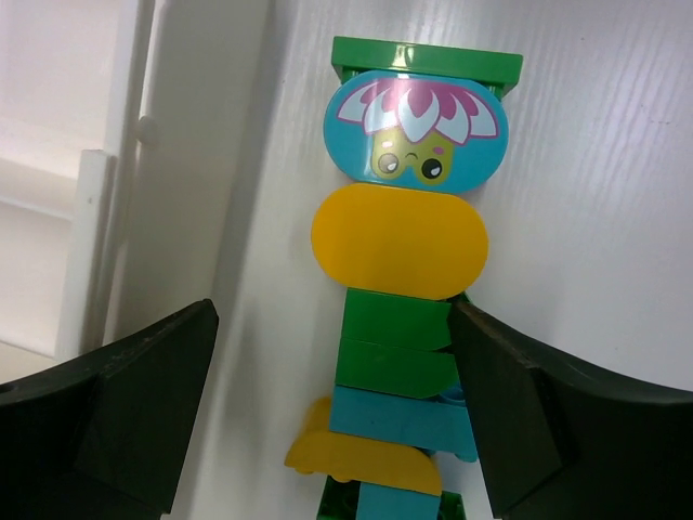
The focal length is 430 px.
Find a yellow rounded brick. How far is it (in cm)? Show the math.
Position in the image: (383, 238)
Edge pixels: (312, 228), (487, 253)
Apparent span = sqrt((487 - 312)**2 + (253 - 228)**2) = 177 px
Physical span ~ 6.2 cm
Depth = focal length * physical span / apparent span = 430 * 6.2 / 177 = 15.1 cm
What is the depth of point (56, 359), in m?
0.103
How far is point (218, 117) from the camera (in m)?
0.151
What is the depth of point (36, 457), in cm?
6.5
